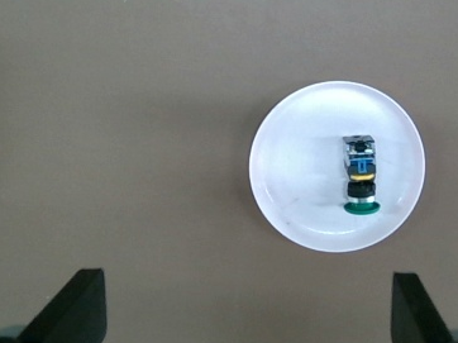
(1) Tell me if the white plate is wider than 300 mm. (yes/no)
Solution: No.
